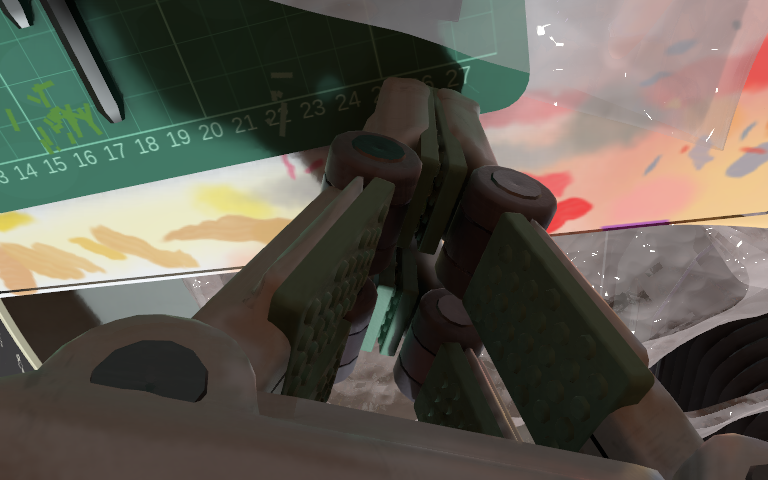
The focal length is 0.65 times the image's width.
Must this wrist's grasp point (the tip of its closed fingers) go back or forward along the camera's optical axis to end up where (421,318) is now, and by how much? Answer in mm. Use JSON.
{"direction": "back", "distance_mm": 27}

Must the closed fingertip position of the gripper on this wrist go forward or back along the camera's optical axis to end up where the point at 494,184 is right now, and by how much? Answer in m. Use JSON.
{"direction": "back", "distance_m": 0.043}

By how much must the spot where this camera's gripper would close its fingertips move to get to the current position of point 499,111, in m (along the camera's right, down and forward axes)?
(0.026, -0.025, 0.011)

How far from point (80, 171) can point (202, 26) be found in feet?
0.20

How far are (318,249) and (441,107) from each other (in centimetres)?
6.8

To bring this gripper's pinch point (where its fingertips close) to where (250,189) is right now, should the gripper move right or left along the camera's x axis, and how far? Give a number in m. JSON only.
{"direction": "left", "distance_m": 0.046}

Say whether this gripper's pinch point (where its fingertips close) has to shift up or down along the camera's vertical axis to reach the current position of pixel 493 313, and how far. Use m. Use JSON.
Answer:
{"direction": "down", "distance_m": 0.022}

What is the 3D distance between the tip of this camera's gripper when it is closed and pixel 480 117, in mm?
34

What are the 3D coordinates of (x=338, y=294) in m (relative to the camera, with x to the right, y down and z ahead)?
(-0.006, 0.007, 0.063)

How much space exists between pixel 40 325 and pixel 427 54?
4.172 feet

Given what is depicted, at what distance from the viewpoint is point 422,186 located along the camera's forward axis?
93 mm

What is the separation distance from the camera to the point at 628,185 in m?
0.15

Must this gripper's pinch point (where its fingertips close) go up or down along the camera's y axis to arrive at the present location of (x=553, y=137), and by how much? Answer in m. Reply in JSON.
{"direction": "up", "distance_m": 0.019}

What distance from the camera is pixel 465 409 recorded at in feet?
0.29

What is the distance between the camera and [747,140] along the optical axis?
5.58 inches

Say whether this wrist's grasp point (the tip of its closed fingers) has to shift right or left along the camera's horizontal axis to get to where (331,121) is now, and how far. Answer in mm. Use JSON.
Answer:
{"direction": "left", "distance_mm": 20}

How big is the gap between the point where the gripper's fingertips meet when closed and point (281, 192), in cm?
4.6

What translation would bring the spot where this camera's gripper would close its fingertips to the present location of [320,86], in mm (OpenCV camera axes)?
(-22, -31, 7)

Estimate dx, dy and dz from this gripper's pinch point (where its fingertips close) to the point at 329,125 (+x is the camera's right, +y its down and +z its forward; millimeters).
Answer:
(-20, -22, 12)

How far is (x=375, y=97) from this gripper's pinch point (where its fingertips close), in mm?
30
